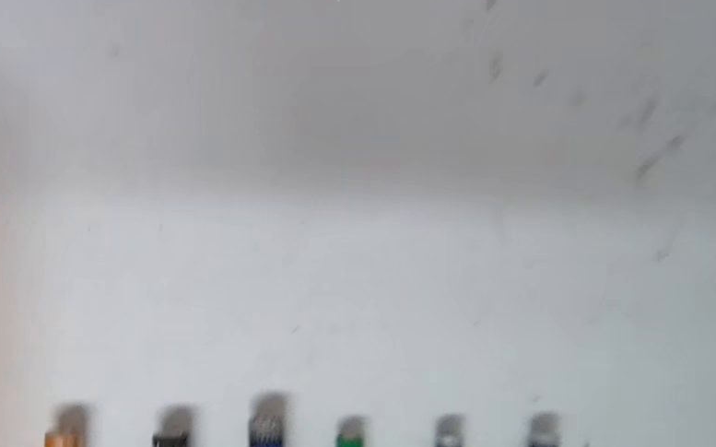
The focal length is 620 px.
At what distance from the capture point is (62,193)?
22.1 centimetres

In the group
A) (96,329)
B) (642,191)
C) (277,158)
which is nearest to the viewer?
(96,329)

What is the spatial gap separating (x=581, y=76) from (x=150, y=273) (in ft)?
0.588

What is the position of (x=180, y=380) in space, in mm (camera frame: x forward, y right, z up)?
(221, -67, -55)

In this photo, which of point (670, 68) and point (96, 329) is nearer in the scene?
point (96, 329)

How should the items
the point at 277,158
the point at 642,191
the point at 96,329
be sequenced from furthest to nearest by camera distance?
1. the point at 642,191
2. the point at 277,158
3. the point at 96,329

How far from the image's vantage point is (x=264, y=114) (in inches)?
9.49

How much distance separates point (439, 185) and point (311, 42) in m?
0.071

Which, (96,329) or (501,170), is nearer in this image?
(96,329)

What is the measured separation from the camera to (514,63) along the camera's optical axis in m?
0.263

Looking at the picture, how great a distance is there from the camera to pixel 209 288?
0.748ft

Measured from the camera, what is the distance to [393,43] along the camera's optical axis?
25.5 centimetres

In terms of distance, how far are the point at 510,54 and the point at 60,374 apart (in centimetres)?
20.7

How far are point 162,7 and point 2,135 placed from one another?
7.8 centimetres

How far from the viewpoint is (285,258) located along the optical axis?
0.235 m

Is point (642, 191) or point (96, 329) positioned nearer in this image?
point (96, 329)

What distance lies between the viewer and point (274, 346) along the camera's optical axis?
0.753 feet

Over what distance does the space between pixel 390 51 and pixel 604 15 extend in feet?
0.273

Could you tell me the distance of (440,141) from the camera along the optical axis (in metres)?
0.253

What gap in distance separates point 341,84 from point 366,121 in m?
0.017

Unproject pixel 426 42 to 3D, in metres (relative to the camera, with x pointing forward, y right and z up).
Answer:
(0.257, 0.023, 0.064)

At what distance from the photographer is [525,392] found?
0.246 meters

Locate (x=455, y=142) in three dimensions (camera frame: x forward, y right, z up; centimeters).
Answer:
(25.4, 3.4, 2.8)
